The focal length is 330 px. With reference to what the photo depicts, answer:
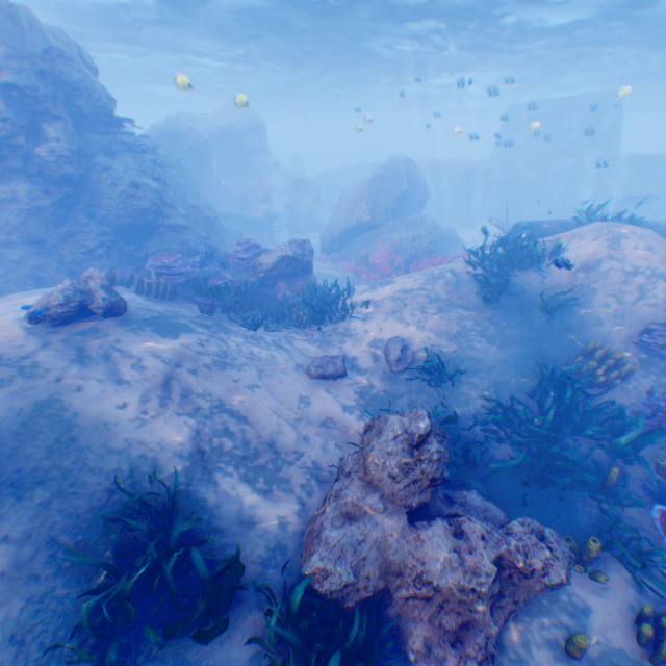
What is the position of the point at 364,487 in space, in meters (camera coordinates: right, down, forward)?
(0.45, 2.21, 4.77)

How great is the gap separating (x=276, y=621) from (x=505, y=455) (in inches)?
210

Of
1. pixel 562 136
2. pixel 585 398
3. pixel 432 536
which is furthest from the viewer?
pixel 562 136

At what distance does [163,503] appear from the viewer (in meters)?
5.07

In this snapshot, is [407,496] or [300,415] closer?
[407,496]

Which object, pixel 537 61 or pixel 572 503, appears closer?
pixel 572 503

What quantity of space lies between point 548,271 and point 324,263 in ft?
40.6

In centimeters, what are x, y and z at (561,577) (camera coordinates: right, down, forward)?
(275, 294, 402)

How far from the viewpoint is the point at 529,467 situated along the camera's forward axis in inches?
258

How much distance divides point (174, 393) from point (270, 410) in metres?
1.94

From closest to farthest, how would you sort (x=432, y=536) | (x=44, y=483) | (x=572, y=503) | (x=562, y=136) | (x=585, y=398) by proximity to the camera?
1. (x=432, y=536)
2. (x=44, y=483)
3. (x=572, y=503)
4. (x=585, y=398)
5. (x=562, y=136)

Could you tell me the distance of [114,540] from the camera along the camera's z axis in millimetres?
4547

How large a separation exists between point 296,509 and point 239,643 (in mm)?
1798

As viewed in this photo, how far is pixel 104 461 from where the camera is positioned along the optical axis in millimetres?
5215

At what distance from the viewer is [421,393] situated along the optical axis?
28.4 feet

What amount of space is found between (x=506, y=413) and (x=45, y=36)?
1772 centimetres

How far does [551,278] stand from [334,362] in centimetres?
741

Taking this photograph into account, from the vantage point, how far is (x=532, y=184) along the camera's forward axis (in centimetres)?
3025

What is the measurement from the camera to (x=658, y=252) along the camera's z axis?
9.91 meters

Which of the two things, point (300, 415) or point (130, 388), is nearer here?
point (130, 388)

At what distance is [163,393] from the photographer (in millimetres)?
6480

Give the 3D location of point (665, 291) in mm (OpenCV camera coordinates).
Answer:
(9212, -1139, 9227)

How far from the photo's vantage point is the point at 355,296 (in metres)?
12.5
